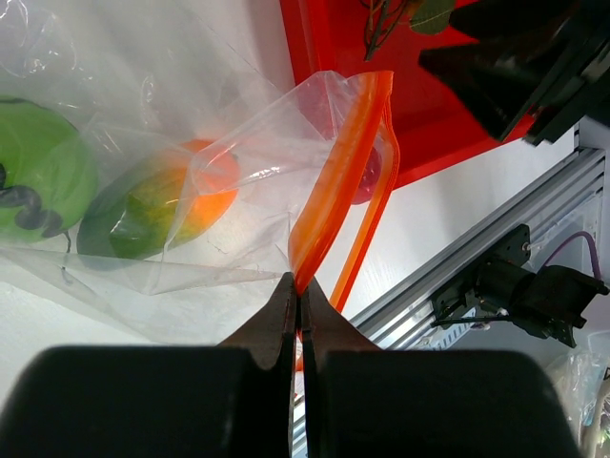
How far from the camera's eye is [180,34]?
0.885ft

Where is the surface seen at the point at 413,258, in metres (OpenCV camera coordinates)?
(0.134, 0.032, 0.467)

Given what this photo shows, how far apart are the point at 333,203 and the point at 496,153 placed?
1.420 ft

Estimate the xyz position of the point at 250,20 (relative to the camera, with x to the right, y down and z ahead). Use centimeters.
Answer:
(-4.4, -16.6, 28.9)

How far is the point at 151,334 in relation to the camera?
329 mm

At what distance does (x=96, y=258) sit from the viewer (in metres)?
0.279

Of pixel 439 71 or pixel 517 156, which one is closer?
pixel 439 71

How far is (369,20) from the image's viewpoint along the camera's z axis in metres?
0.315

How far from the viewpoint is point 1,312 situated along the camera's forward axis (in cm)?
27.0

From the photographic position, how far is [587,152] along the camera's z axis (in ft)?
2.001

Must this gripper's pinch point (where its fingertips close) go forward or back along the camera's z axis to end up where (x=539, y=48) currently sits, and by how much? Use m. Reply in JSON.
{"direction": "forward", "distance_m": 0.030}

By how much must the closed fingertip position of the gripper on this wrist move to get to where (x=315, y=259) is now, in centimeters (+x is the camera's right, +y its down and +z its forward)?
(0.5, -1.0, -2.1)

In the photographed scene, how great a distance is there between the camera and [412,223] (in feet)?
1.466

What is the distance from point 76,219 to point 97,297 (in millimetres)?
72

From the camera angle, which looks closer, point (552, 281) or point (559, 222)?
point (552, 281)

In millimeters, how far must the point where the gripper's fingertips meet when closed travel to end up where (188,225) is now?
175

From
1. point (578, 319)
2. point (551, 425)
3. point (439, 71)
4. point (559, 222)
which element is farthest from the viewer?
point (559, 222)

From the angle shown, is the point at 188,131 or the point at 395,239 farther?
the point at 395,239

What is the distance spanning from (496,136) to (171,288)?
0.902 ft

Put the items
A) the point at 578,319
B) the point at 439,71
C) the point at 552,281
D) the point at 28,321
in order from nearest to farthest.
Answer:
1. the point at 439,71
2. the point at 28,321
3. the point at 578,319
4. the point at 552,281

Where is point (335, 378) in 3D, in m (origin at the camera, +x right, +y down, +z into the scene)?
(0.003, 0.013, 0.033)

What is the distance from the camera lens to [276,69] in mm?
311

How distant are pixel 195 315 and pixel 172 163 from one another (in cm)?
14.1

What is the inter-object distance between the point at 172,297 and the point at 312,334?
27.2cm

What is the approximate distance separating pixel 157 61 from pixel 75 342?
0.760 feet

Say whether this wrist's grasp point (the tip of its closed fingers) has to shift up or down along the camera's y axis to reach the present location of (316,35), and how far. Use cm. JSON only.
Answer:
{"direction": "up", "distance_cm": 14.7}

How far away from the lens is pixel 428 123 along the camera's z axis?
1.325 ft
